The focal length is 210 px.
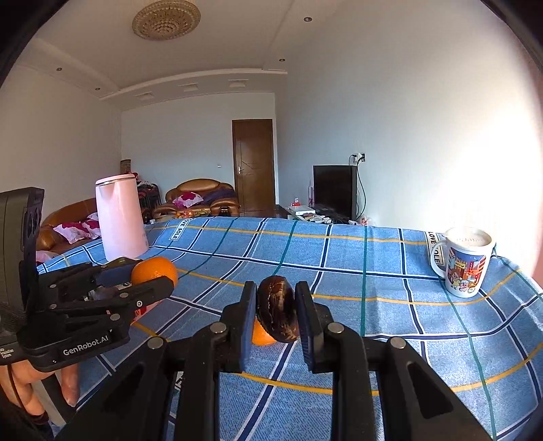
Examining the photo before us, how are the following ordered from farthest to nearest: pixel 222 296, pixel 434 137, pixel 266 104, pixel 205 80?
pixel 266 104, pixel 205 80, pixel 434 137, pixel 222 296

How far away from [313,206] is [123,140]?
171.09 inches

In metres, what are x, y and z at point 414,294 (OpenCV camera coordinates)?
(0.217, 0.095, 0.260)

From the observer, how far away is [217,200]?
3476 mm

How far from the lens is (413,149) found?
3.299ft

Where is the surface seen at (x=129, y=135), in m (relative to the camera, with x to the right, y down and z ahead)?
(-3.224, -2.186, 3.427)

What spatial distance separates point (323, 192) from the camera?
2.018m

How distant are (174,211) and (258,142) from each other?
233.4 cm

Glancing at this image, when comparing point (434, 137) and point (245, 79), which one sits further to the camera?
point (245, 79)

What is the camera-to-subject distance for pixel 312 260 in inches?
15.17

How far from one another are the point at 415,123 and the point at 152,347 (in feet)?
4.754

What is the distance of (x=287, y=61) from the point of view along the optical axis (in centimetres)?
255.6

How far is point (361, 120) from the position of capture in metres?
1.465

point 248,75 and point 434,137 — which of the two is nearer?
point 434,137

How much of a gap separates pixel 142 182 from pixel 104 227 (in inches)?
157.96

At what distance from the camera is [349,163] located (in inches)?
65.10

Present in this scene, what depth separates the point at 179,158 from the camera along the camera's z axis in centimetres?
389.7
